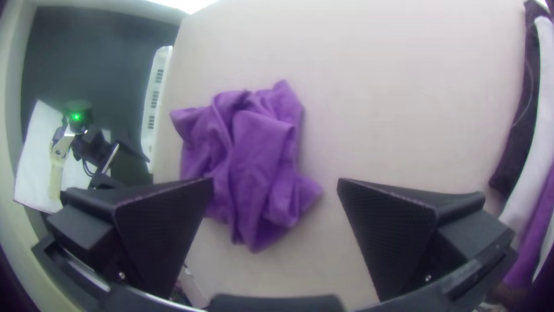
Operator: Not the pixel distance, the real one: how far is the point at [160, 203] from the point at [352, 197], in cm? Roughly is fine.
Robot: Best guess: 8 cm.
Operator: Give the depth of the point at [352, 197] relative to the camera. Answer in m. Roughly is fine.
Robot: 0.09 m.
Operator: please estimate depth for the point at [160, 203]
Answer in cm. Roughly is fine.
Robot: 6 cm from the camera.
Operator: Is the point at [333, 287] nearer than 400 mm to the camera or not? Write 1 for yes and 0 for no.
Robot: 1
